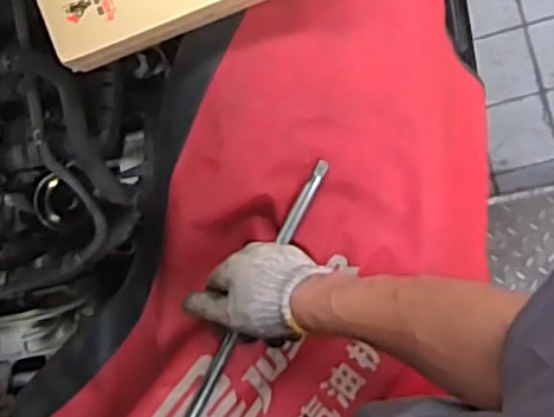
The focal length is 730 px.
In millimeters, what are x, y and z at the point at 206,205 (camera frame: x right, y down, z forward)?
(-76, -5, 782)

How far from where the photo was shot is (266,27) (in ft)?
2.453

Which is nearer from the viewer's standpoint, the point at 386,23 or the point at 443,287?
the point at 443,287

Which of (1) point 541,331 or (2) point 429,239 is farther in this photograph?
(2) point 429,239

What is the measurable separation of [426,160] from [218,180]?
0.755 ft

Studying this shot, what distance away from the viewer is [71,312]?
0.902 metres

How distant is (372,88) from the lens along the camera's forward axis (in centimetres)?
78.6

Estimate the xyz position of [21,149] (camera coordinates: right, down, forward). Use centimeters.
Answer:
(-29.7, -6.9, 84.1)

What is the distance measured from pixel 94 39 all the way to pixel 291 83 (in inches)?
8.07

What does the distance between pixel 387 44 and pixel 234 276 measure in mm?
308

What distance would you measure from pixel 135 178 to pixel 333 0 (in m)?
0.308

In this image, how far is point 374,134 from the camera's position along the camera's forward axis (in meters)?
0.785

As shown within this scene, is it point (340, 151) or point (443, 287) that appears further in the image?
point (340, 151)

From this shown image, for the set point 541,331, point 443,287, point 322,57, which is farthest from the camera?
point 322,57

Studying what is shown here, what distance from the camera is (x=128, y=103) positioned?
85.6 centimetres

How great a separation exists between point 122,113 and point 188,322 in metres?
0.250

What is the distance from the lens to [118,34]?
2.266 feet

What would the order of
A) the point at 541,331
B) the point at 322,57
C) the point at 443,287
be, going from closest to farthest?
the point at 541,331, the point at 443,287, the point at 322,57

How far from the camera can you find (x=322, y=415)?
0.801m

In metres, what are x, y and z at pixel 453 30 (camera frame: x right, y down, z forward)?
(0.253, -0.256, 1.023)

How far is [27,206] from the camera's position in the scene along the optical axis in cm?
88.5

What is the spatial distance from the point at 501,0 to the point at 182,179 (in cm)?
103.0

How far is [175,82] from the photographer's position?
0.782 m
